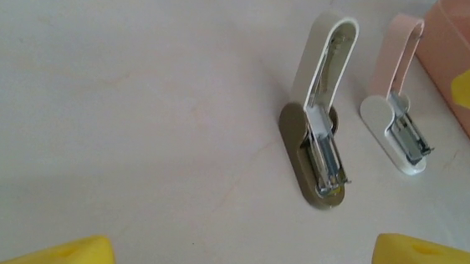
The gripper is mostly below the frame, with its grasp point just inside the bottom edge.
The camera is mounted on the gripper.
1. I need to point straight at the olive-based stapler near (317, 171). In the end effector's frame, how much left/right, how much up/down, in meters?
Shift 0.044 m to the right and 0.033 m down.
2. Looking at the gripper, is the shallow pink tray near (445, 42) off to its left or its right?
Right for the shallow pink tray near (445, 42).
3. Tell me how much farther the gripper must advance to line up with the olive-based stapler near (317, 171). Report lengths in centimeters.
Approx. 9.3 cm.
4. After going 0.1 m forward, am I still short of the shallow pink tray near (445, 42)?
yep
